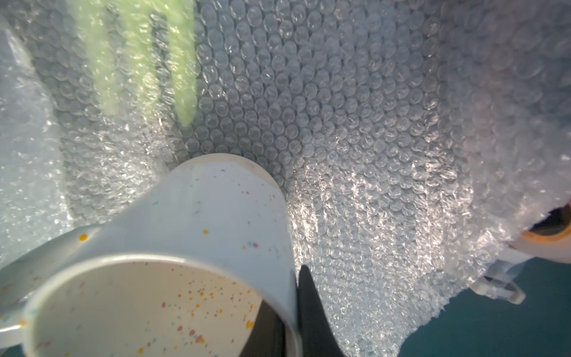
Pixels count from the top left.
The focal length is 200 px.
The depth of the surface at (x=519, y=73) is 0.120 metres.
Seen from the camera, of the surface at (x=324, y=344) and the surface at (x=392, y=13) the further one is the surface at (x=392, y=13).
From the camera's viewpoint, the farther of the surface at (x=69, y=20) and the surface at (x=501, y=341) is the surface at (x=501, y=341).
